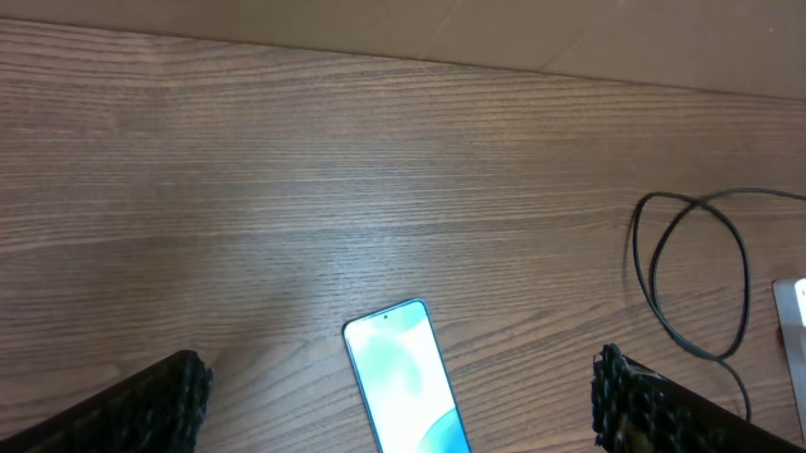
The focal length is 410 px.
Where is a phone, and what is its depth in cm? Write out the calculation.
Pixel: (401, 375)
Endpoints: (364, 399), (446, 374)
Apparent size = sqrt((446 - 364)**2 + (399 - 374)**2) = 86 px
Real size ~ 7.3 cm
Distance from the camera = focal length * real size / apparent size = 410 * 7.3 / 86 = 34.8 cm
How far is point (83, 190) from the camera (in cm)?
29.8
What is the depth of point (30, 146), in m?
0.291
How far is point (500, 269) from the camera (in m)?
0.401
